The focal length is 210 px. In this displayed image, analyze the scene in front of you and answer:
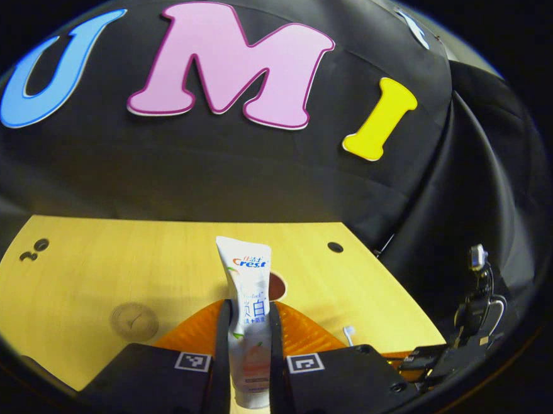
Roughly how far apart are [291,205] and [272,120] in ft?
0.947

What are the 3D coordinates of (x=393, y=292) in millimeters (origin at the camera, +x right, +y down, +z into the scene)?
(353, 274, 469)

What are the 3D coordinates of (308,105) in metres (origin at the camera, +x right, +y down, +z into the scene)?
(0.078, -0.258, 0.394)

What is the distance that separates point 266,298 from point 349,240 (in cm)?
60.5

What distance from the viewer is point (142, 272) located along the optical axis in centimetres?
32.3

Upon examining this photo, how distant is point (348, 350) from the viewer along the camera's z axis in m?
0.061

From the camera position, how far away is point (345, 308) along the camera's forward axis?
1.267ft

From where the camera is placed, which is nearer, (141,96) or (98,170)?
(141,96)

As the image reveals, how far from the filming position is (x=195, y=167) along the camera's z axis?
409 mm

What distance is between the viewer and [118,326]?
0.196 m

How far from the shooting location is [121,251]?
0.344 metres

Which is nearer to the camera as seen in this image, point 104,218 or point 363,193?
point 104,218

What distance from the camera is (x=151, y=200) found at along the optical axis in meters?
0.426

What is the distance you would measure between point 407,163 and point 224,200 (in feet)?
2.212

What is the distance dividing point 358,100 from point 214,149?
1.265 ft

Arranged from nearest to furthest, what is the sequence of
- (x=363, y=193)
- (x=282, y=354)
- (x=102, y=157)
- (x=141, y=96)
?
(x=282, y=354)
(x=141, y=96)
(x=102, y=157)
(x=363, y=193)

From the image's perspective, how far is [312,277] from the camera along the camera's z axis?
0.456 metres

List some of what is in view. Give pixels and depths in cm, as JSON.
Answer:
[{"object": "white toothpaste tube", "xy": [246, 279], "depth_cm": 12.8}, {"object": "coaster", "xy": [134, 321], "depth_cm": 22.1}]
